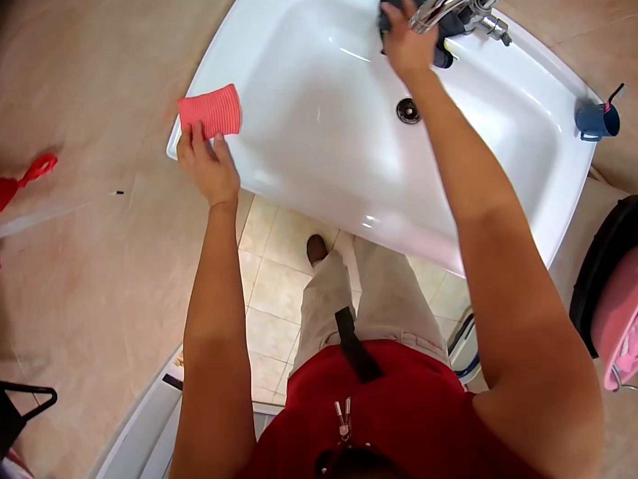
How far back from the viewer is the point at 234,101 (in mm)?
420

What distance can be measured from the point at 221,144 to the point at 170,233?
293 millimetres

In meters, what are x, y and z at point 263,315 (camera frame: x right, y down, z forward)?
(-0.298, 0.403, 1.425)

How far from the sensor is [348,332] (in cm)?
43.7

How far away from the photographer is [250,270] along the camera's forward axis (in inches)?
52.23

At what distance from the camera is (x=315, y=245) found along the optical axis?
1.27m

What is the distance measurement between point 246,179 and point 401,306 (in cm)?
42.2

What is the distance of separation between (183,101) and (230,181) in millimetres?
185

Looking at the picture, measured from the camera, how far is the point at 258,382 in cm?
162.0

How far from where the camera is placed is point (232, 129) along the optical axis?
17.06 inches

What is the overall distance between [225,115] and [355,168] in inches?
10.23

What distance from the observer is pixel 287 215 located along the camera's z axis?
1.29 m

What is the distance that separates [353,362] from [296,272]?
101.0 centimetres

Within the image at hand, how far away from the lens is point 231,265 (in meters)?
0.40

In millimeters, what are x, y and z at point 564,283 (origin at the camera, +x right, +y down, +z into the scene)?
(598, 124, 485)

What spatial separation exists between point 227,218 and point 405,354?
0.36 meters

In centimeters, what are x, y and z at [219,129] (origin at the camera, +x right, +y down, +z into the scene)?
(-17.6, -18.3, 43.0)

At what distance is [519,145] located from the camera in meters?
0.44
